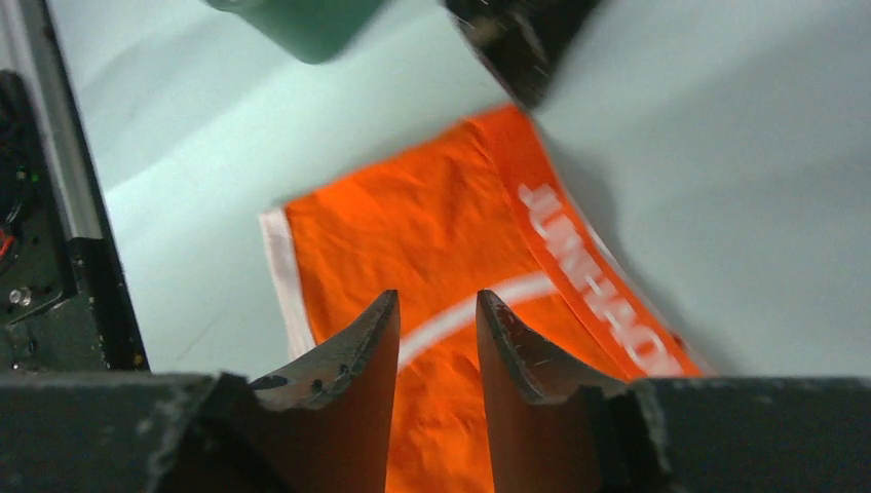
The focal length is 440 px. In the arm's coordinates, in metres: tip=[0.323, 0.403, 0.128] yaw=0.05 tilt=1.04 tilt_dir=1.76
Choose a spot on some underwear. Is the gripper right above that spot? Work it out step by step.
Underwear: pixel (455, 221)
Where the gripper would land: (482, 303)
Error right in the image ≈ -0.014 m
Error up in the image ≈ 0.048 m
Image right, in the arm's axes = (cos(yaw), sin(yaw)) = (cos(0.05), sin(0.05)) = (0.999, 0.050)
Image up, in the arm's axes = (-sin(yaw), cos(yaw)) = (-0.050, 0.999)
Move = error right · image right + error up · image up = -0.014 · (0.999, 0.050) + 0.048 · (-0.050, 0.999) = (-0.016, 0.047) m
Target = tip + move = (0.323, 0.403) + (-0.016, 0.047) = (0.307, 0.450) m
Length of the move = √((-0.016)² + 0.047²) = 0.050 m
Lined up (within 0.02 m)? 0.050 ≥ 0.02, so no
